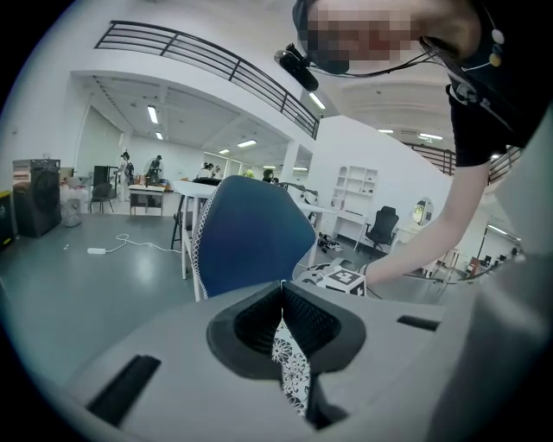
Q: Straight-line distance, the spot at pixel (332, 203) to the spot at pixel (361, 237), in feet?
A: 4.0
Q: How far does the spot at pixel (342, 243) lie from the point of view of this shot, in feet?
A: 9.7
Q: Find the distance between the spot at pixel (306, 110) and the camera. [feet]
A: 11.4
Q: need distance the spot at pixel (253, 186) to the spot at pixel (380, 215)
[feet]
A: 11.0
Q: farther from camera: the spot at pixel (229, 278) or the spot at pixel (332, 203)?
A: spot at pixel (332, 203)
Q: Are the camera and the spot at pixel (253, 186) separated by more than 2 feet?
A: No.
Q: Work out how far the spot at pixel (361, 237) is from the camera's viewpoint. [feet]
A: 9.9
